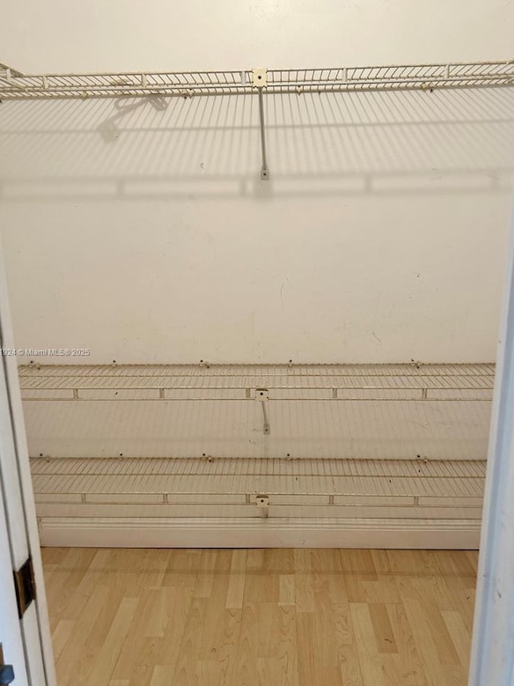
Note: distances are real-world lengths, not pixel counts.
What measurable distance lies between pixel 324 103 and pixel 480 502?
1.67 metres

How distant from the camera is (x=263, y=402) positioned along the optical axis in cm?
211

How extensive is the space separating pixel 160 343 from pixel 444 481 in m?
1.29

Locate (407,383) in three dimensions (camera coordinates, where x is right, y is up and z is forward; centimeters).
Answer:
(59, -16, 212)

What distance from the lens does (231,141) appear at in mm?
1991

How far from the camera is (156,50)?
6.29ft

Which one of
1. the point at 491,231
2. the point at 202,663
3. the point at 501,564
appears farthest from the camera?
the point at 491,231

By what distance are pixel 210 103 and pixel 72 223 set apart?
684mm

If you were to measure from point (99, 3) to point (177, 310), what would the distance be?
1.10 m

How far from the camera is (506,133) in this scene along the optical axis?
1942 mm

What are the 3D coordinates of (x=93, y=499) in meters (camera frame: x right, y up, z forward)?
(-0.70, -0.67, 2.29)

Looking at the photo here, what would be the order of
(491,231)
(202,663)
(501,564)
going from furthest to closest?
(491,231), (202,663), (501,564)

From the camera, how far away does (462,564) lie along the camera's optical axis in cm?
213

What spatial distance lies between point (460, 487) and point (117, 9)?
222 centimetres

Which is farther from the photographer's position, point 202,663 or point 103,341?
point 103,341

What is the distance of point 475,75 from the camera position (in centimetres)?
179

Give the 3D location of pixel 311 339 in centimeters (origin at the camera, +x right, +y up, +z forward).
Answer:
(21, 1, 213)

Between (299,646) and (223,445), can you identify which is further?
(223,445)

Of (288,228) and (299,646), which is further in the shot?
(288,228)

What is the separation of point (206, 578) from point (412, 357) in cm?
118

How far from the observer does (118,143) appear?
201cm

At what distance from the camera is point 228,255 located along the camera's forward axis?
2.07 m

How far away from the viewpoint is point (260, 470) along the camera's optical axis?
2233 millimetres
